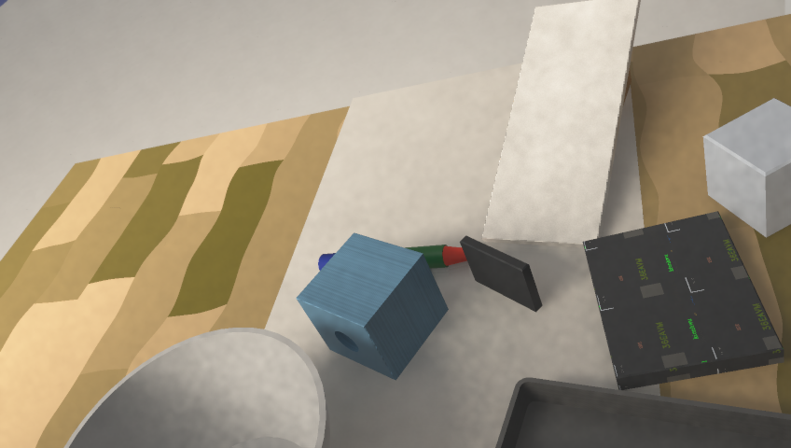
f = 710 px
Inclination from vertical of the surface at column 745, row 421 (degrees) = 0
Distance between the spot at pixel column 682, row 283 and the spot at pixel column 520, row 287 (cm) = 9.5
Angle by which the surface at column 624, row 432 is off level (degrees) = 0
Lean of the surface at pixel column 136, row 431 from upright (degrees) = 22
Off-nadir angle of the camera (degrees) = 52
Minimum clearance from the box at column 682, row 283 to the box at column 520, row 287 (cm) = 3.3
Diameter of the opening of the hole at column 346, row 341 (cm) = 1.9
